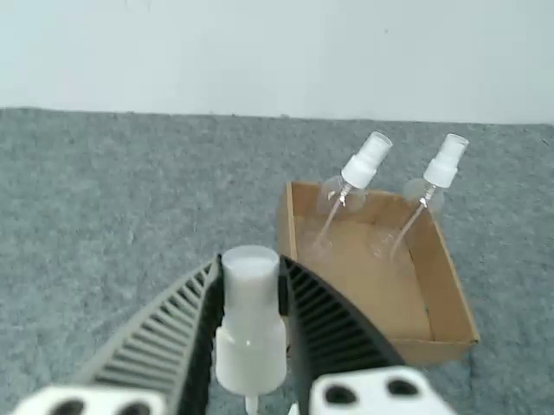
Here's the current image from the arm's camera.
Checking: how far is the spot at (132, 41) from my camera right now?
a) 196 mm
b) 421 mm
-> b) 421 mm
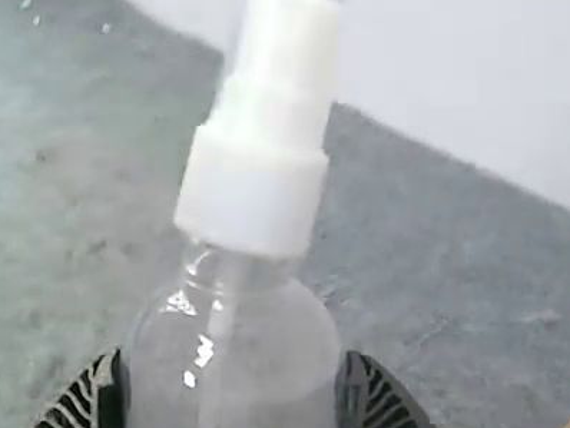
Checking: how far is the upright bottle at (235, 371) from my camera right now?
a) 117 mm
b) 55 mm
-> a) 117 mm
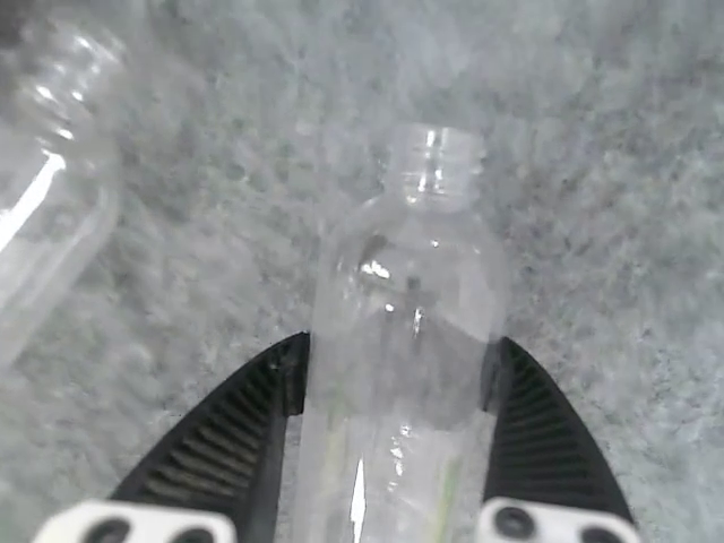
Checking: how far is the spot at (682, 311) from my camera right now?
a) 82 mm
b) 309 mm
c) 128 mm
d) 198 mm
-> c) 128 mm
